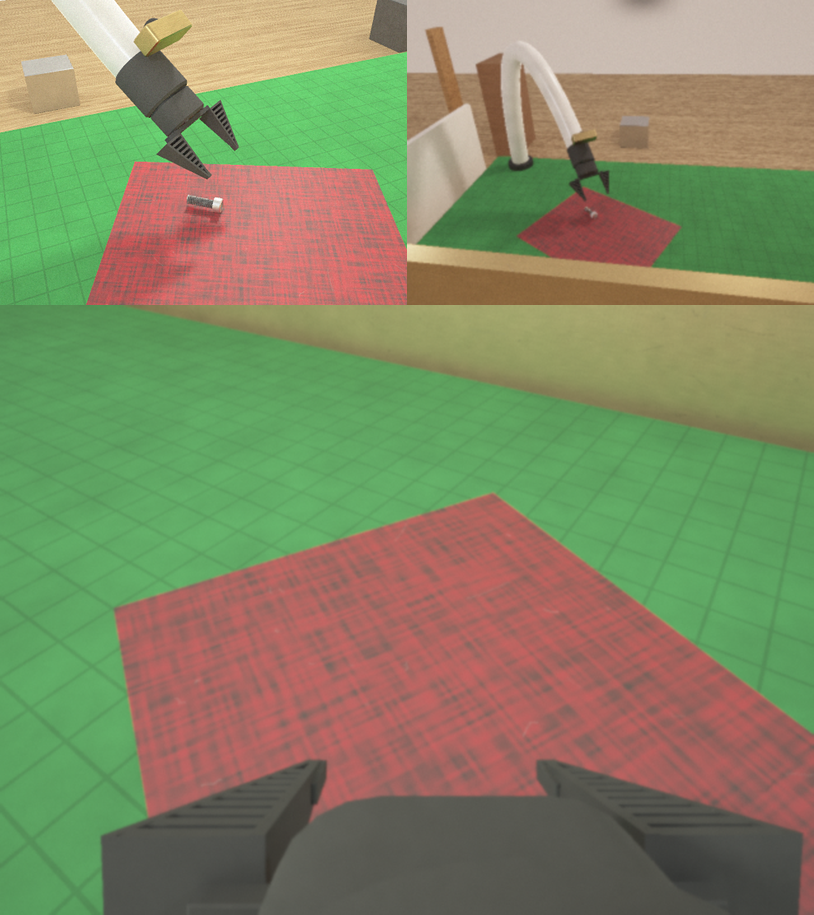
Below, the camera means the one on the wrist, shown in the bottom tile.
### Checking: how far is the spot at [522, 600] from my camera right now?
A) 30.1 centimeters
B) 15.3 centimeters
A

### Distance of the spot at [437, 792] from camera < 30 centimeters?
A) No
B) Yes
B

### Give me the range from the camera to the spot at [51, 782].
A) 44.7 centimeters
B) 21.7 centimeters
B

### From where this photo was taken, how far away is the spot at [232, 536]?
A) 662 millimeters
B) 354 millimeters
B

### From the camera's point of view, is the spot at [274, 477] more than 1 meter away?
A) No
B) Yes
A

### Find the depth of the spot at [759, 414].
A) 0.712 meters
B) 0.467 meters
B

